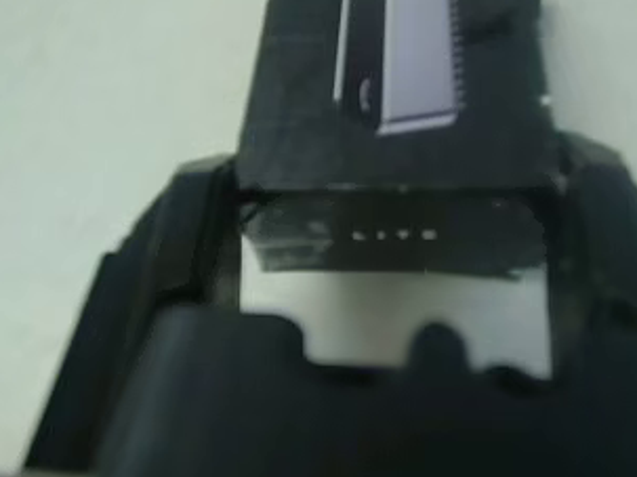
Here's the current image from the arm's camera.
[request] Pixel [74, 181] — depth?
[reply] Roughly 6.7 in.
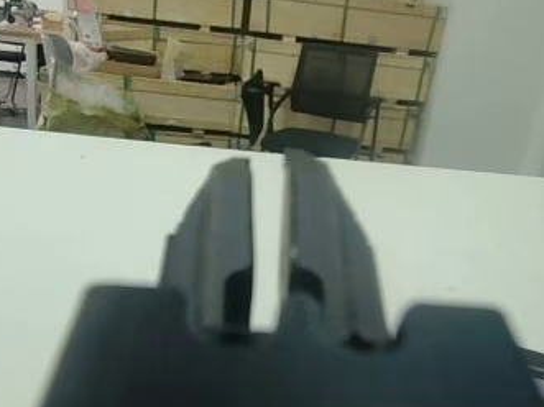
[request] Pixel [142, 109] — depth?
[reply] Roughly 100.1 in.
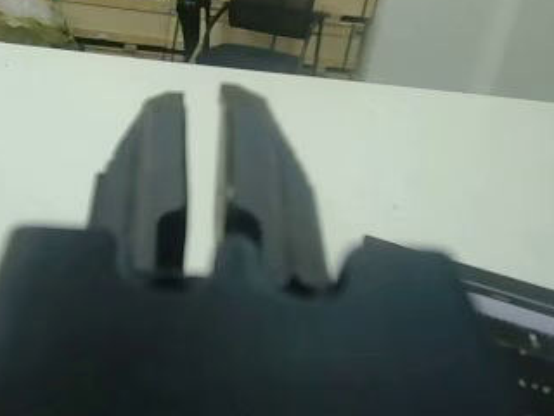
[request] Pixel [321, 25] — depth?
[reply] Roughly 98.7 in.
